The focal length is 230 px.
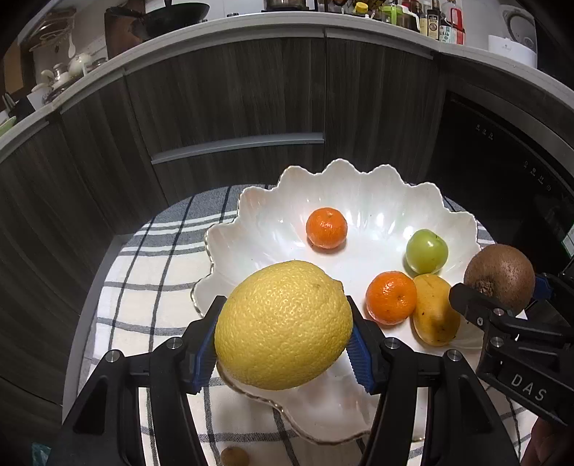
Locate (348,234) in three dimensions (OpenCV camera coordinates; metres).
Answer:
(0.074, 0.002, 0.263)

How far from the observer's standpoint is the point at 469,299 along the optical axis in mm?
103

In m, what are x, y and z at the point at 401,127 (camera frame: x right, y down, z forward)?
(0.388, -0.360, 0.628)

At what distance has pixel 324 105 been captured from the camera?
1.925 ft

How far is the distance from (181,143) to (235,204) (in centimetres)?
47.2

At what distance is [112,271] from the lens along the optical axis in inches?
9.58

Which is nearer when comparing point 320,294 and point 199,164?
point 320,294

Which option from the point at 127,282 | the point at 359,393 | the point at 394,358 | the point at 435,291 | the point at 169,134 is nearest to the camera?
the point at 394,358

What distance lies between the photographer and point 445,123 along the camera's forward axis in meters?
0.535

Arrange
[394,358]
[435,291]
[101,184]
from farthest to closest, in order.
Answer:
[101,184] > [435,291] > [394,358]

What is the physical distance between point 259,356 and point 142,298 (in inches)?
8.71

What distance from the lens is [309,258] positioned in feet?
0.796

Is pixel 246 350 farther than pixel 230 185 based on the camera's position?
No

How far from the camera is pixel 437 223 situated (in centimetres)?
22.3

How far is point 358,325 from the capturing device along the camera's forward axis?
85 millimetres

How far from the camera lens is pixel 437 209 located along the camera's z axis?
0.737 feet

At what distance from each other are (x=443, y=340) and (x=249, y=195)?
0.233m

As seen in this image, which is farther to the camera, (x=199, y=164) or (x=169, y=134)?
(x=199, y=164)

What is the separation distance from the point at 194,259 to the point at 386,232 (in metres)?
0.238

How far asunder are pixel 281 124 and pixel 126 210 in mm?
724

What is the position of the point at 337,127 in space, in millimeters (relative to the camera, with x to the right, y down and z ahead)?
(158, -332, 635)

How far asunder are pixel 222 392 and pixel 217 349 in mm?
120

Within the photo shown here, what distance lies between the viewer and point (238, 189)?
0.357 meters
